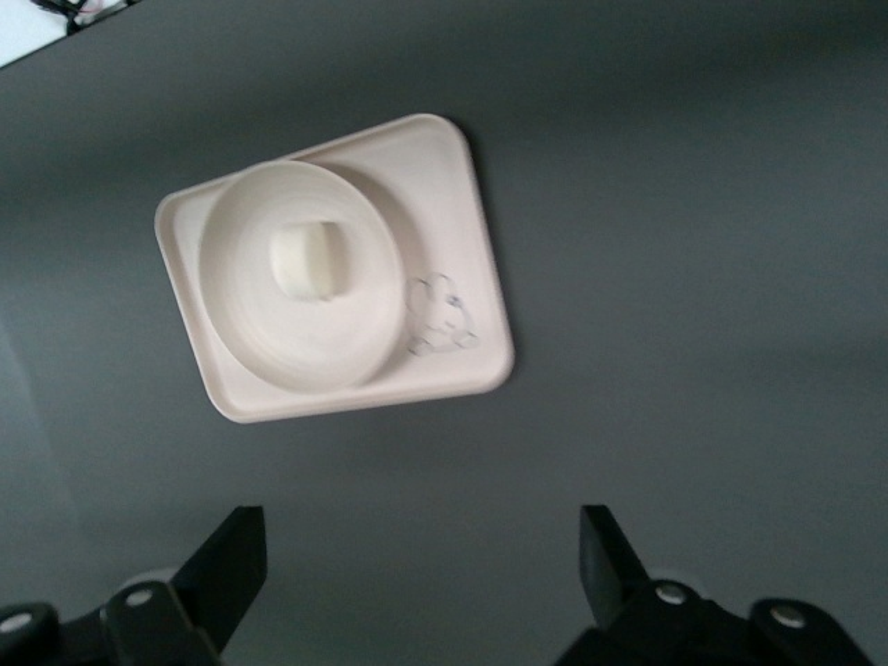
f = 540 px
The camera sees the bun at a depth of 432 millimeters.
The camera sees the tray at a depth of 412 millimeters.
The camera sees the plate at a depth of 481 millimeters.
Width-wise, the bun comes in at 48 millimeters.
